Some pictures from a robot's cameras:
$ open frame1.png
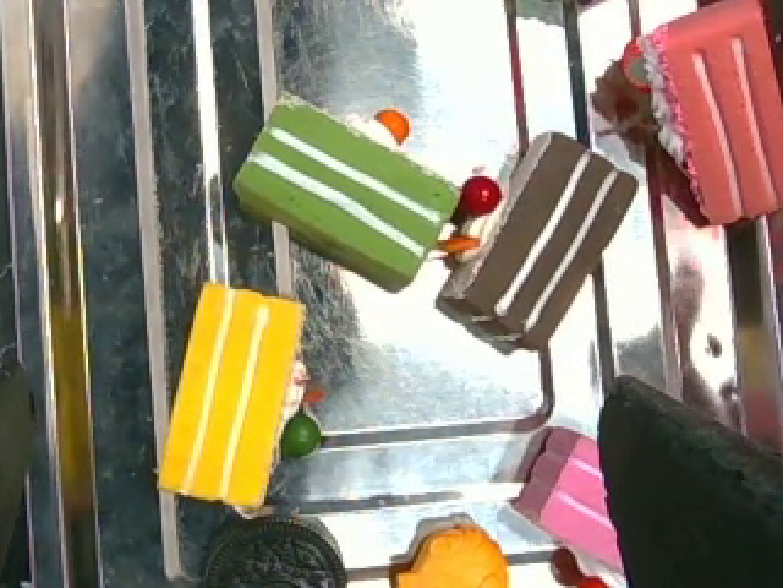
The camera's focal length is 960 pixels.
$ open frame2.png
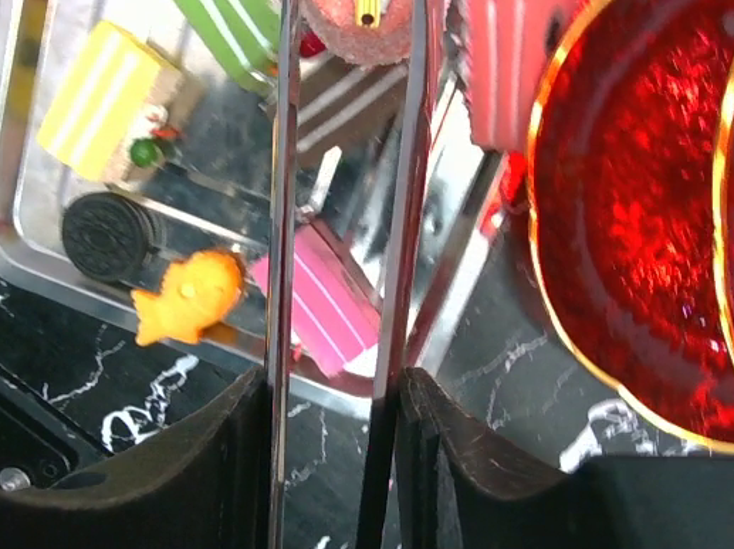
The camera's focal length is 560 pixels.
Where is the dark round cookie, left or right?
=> Left.
